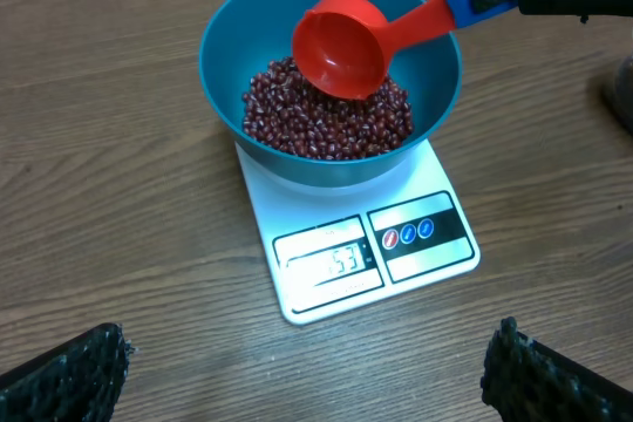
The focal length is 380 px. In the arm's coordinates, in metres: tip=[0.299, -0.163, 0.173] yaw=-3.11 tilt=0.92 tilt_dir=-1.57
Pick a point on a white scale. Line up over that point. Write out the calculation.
White scale: at (371, 239)
Where the gripper would land: (299, 380)
Gap right in the image ≈ 0.050 m
Gap up in the image ≈ 0.094 m
Image right, in the arm's axes = (cos(yaw), sin(yaw)) = (cos(-3.11), sin(-3.11)) = (-1.000, -0.032)
Image up, in the arm's axes = (-sin(yaw), cos(yaw)) = (0.032, -1.000)
Move = gap right × image right + gap up × image up = 0.050 × (-1.000, -0.032) + 0.094 × (0.032, -1.000) = (-0.047, -0.096) m
Goal = tip + move = (0.299, -0.163) + (-0.047, -0.096) = (0.252, -0.259) m
Length of the move = √((-0.047)² + (-0.096)²) = 0.107 m
Lined up already (within 0.02 m)? 0.107 ≥ 0.02, so no
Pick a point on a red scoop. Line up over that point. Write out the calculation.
Red scoop: at (349, 41)
Where the gripper would land: (299, 380)
Gap right in the image ≈ 0.025 m
Gap up in the image ≈ 0.192 m
Image right, in the arm's axes = (cos(yaw), sin(yaw)) = (cos(-3.11), sin(-3.11)) = (-1.000, -0.032)
Image up, in the arm's axes = (-sin(yaw), cos(yaw)) = (0.032, -1.000)
Move = gap right × image right + gap up × image up = 0.025 × (-1.000, -0.032) + 0.192 × (0.032, -1.000) = (-0.019, -0.193) m
Goal = tip + move = (0.299, -0.163) + (-0.019, -0.193) = (0.280, -0.356) m
Length of the move = √((-0.019)² + (-0.193)²) = 0.194 m
Lined up already (within 0.02 m)? 0.194 ≥ 0.02, so no
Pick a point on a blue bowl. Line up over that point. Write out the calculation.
Blue bowl: at (253, 24)
Where the gripper would land: (299, 380)
Gap right in the image ≈ -0.042 m
Gap up in the image ≈ 0.237 m
Image right, in the arm's axes = (cos(yaw), sin(yaw)) = (cos(-3.11), sin(-3.11)) = (-1.000, -0.032)
Image up, in the arm's axes = (-sin(yaw), cos(yaw)) = (0.032, -1.000)
Move = gap right × image right + gap up × image up = -0.042 × (-1.000, -0.032) + 0.237 × (0.032, -1.000) = (0.050, -0.236) m
Goal = tip + move = (0.299, -0.163) + (0.050, -0.236) = (0.349, -0.399) m
Length of the move = √(0.050² + (-0.236)²) = 0.241 m
Lined up already (within 0.02 m)? 0.241 ≥ 0.02, so no
